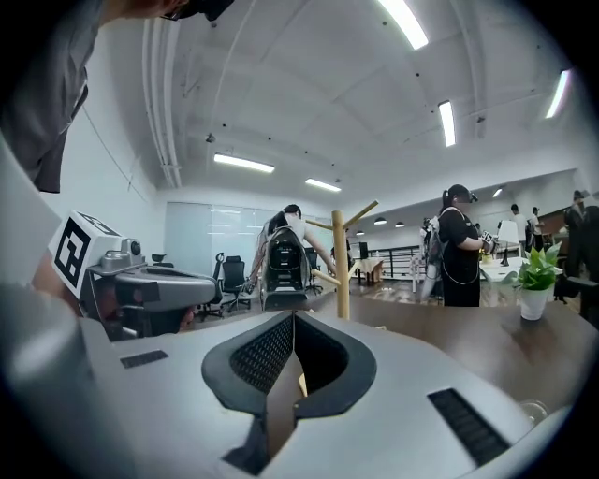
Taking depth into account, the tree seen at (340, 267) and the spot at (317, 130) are 3.6 meters apart.
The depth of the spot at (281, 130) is 2.7 meters.
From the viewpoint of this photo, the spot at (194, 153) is 2.7 meters away.
